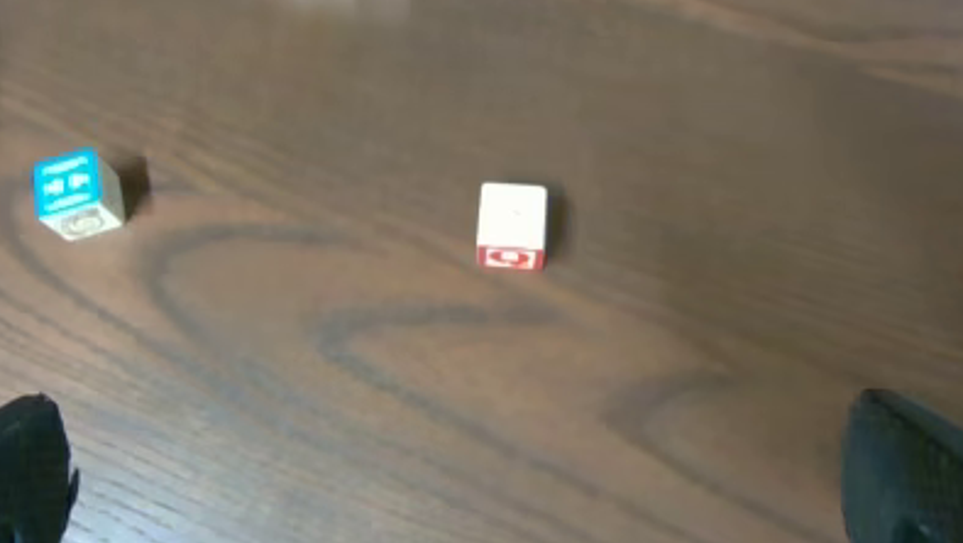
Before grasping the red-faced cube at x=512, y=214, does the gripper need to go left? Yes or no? No
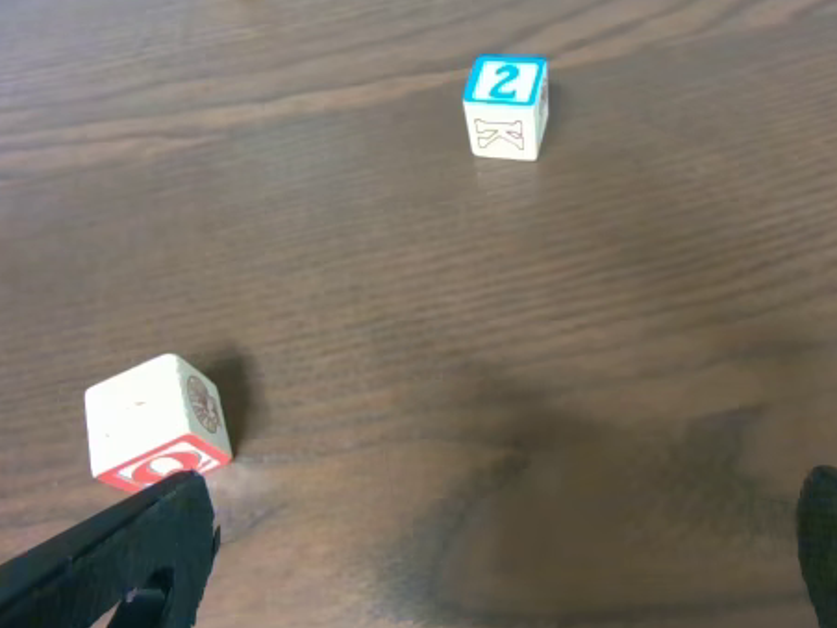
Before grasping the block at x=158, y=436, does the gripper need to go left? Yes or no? Yes
